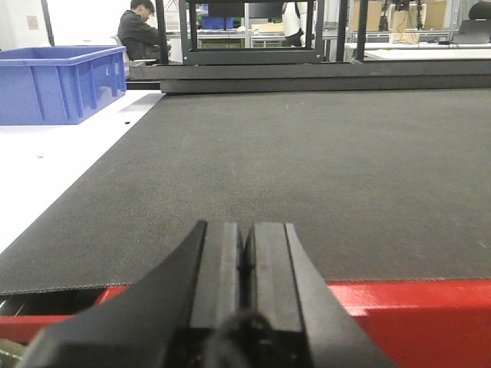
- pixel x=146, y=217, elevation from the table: 0.0 centimetres
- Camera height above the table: 20.3 centimetres
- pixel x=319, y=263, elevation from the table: 0.0 centimetres
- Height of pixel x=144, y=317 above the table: 15.2 centimetres
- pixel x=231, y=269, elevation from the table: 14.7 centimetres
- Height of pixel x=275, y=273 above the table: 14.6 centimetres
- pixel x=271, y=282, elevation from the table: 14.6 centimetres
